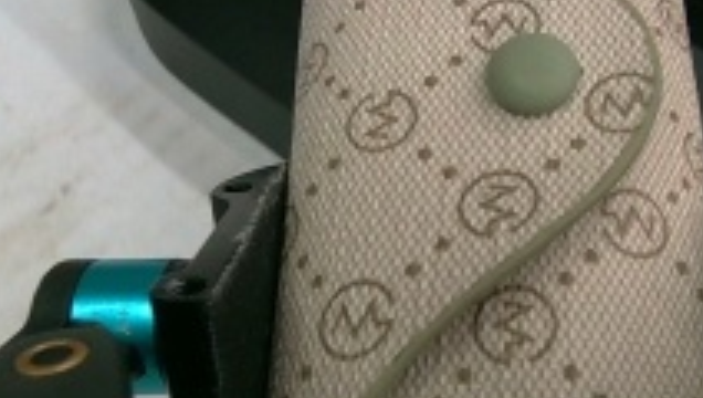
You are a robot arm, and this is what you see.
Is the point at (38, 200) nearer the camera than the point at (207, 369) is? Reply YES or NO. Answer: NO
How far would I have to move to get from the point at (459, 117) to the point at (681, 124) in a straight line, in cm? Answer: Approximately 3.1 cm
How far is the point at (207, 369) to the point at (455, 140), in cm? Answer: Approximately 4.3 cm
